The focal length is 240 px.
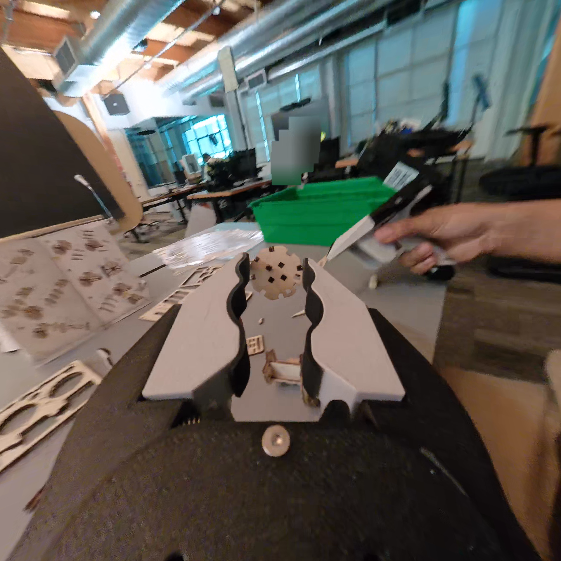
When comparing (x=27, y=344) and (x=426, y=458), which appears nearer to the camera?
(x=426, y=458)

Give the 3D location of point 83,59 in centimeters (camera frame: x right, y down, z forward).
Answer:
(-288.8, -323.0, 344.4)

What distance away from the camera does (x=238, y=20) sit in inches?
178.00

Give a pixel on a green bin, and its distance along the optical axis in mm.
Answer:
(318, 212), 477 mm

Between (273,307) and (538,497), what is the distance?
0.28 m

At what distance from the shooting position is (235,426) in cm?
5.2

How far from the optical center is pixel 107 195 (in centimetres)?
43.7

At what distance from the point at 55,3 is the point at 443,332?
18.315 feet

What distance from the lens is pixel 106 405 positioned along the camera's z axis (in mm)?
60

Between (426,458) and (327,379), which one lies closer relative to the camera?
(426,458)

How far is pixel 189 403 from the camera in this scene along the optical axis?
6.2cm

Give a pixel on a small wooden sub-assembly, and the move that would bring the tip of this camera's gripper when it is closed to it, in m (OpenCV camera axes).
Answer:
[283, 370], offset (0.003, 0.094, 0.055)

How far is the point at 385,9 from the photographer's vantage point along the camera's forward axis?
13.738ft

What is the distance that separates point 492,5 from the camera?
403.6cm

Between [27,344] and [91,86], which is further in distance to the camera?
[91,86]

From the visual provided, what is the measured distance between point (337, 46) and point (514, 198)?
5486 millimetres

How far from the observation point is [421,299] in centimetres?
30.1

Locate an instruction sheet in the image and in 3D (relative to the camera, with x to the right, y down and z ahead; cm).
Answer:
(60, 288), at (-32.2, 1.2, 34.5)

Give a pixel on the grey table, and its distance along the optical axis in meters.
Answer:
(403, 306), 0.294 meters

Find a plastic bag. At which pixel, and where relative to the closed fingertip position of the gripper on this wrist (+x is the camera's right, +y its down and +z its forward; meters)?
(209,246), offset (-0.204, -0.084, 0.524)

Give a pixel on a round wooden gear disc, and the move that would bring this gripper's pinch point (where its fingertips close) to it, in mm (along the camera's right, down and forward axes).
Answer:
(270, 283), offset (-6, 17, -2)

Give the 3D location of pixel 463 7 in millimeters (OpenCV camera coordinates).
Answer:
(3276, -4881, 4212)

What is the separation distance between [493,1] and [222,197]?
5.96 meters
